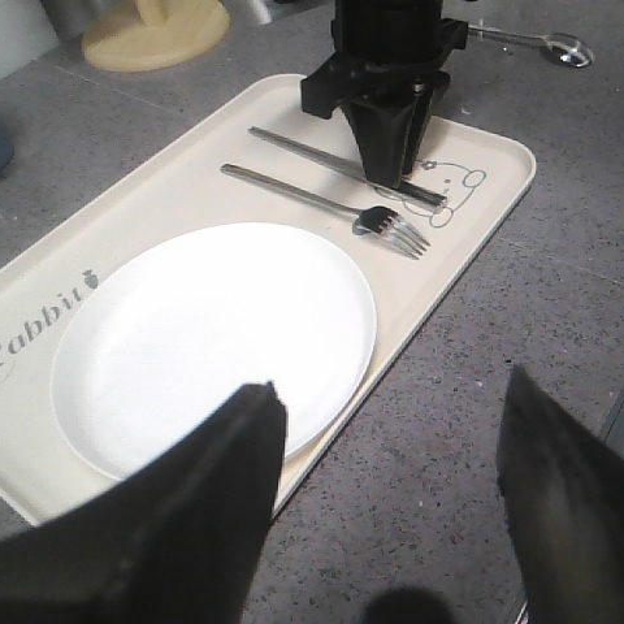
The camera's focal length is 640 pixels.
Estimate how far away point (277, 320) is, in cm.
38.7
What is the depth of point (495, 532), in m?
0.300
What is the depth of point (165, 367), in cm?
37.2
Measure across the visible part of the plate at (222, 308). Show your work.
Real size: about 18.1 cm
Opposite edges: (54, 366), (376, 325)
Size in the image = sqrt((376 - 54)^2 + (366 - 325)^2) = 325 px
